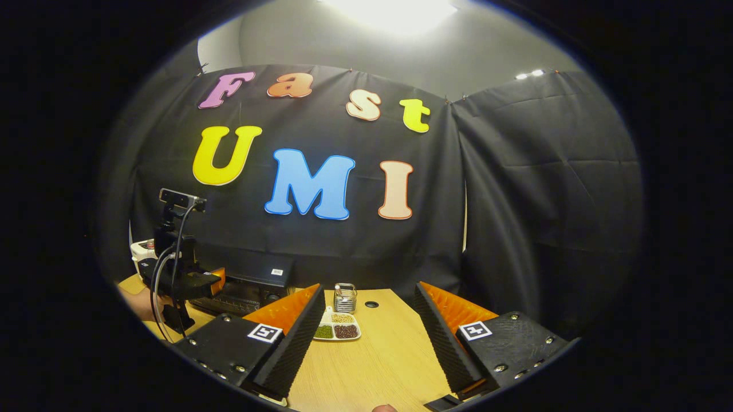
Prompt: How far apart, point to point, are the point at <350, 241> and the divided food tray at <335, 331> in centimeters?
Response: 41.1

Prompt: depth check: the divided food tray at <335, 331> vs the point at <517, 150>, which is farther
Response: point at <517, 150>

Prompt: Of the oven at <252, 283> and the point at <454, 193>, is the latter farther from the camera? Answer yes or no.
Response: yes

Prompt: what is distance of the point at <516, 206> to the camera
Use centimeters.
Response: 68.0

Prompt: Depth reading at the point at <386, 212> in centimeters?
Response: 79.3

